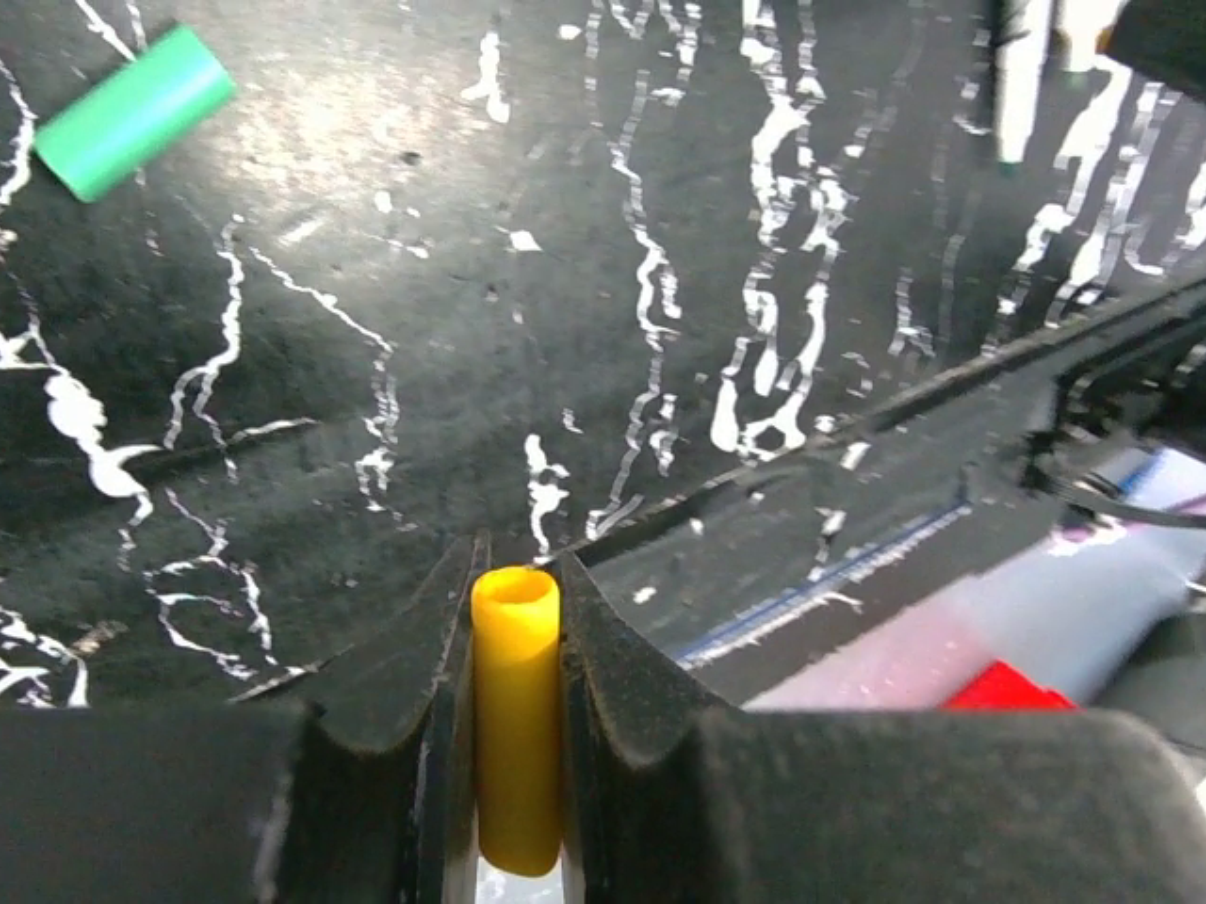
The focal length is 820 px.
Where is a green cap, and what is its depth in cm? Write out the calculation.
Pixel: (170, 89)
Opposite edges: (55, 174), (212, 56)
Span in pixels = √((212 - 55)² + (174 - 56)²) = 196 px
Actual span ≈ 3.0 cm
Depth = focal length × actual span / span in pixels = 820 × 3.0 / 196 = 12.6 cm
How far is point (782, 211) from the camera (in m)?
0.217
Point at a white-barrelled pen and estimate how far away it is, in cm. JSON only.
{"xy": [1012, 57], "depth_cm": 22.5}
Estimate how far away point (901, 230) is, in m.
0.246
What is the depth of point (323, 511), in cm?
19.1
